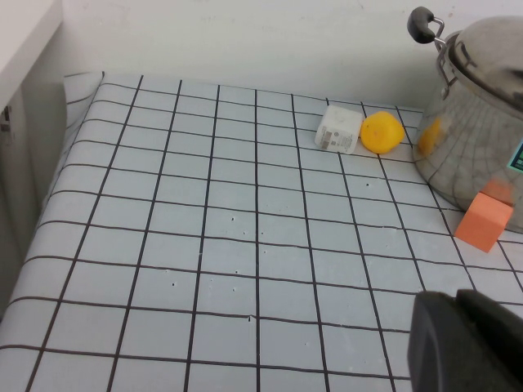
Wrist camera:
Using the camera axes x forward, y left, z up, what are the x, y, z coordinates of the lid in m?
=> (0.517, -0.238, 0.160)
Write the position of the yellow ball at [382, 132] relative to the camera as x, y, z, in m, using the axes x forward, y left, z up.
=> (0.603, -0.151, 0.086)
